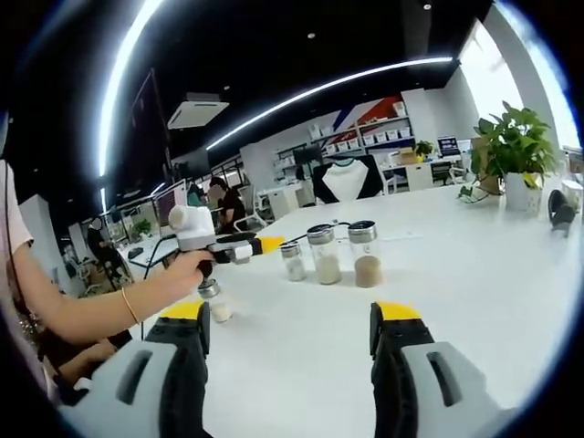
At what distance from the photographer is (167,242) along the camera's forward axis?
766 millimetres

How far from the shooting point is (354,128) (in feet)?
14.584

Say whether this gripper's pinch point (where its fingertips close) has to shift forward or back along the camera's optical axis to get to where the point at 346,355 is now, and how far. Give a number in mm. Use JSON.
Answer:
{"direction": "forward", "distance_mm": 78}

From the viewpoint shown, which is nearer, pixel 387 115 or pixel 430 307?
pixel 430 307

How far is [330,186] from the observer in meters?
1.264

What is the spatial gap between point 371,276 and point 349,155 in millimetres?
5019

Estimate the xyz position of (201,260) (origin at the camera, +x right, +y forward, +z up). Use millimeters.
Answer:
(-145, 287, -70)

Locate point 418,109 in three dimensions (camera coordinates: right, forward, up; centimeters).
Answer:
(320.3, 340.7, 269.1)

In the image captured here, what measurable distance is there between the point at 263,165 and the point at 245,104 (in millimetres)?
2332

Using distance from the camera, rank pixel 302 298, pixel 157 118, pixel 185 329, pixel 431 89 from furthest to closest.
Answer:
pixel 431 89
pixel 157 118
pixel 302 298
pixel 185 329

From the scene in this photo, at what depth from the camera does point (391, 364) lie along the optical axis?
0.168 feet

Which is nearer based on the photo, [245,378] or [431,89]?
[245,378]

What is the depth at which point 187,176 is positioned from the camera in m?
1.850

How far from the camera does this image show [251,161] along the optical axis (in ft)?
18.794

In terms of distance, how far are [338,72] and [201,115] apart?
9.348ft

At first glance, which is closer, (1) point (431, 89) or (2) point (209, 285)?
(2) point (209, 285)

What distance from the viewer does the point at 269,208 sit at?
13.315 feet

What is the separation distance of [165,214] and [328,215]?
821 millimetres

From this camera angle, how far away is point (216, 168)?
5653 mm

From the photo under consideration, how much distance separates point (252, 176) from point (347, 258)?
18.436 feet

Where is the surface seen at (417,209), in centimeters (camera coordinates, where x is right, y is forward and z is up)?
(50.9, 64.2, 3.4)

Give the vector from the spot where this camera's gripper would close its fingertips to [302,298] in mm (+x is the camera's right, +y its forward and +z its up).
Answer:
(15, 242, -111)

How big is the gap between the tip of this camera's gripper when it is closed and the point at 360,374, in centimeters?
16.4

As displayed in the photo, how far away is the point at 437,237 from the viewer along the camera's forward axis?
40.2 centimetres

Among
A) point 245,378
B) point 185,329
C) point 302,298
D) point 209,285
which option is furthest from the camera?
point 302,298

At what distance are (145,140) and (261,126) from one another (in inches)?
218.38

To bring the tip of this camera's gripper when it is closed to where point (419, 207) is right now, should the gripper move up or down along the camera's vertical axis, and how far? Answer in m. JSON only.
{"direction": "up", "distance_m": 0.098}
